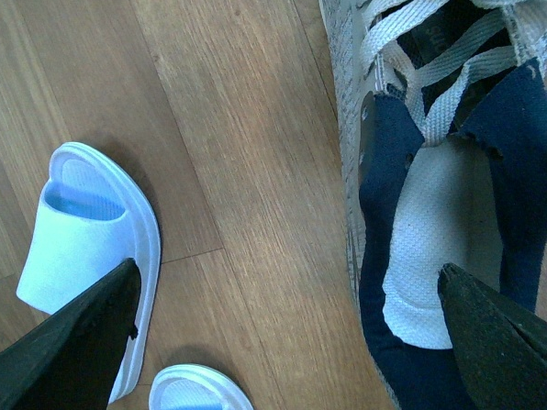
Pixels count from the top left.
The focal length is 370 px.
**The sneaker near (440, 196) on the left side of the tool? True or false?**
False

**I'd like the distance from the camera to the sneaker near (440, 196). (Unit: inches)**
6.5 inches

